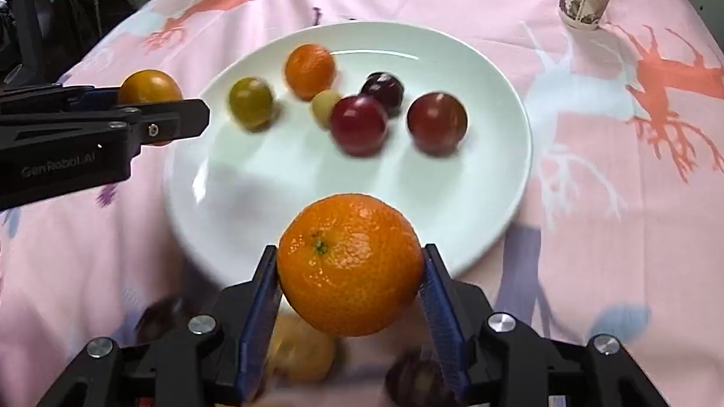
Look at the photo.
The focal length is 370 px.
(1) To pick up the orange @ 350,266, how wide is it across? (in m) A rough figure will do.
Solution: 0.04 metres
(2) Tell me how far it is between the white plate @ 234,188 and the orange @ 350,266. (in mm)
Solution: 180 millimetres
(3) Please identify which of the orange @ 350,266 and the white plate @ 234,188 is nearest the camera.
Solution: the orange
